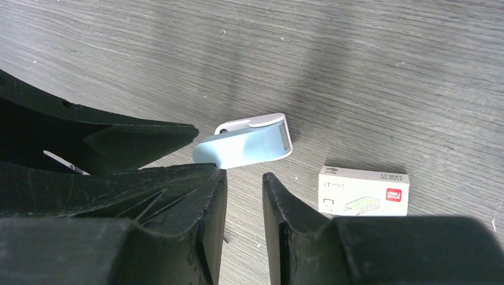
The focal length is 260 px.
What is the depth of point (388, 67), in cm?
14.9
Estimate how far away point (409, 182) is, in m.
0.165
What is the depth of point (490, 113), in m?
0.136
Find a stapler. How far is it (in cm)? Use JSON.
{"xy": [251, 139], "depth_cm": 16.7}
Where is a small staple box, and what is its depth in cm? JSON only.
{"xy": [358, 192], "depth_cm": 16.5}
